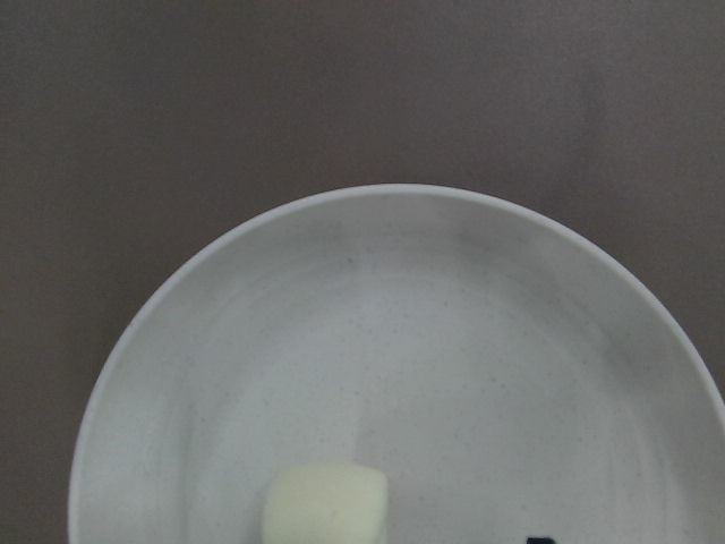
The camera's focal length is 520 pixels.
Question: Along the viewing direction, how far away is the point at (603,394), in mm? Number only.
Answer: 169

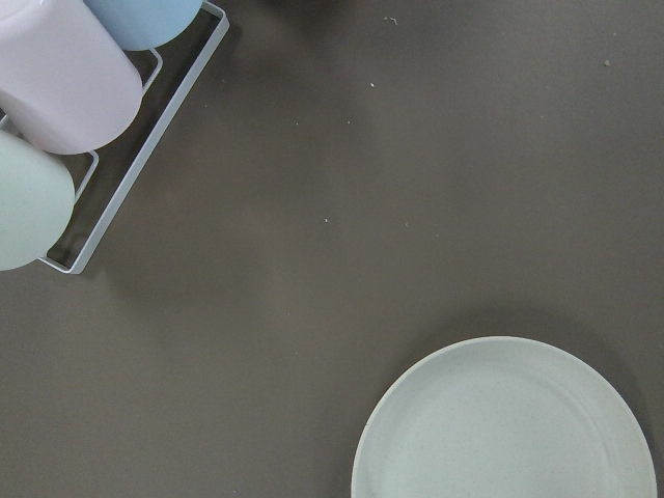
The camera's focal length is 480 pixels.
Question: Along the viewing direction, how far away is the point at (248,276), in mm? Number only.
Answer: 359

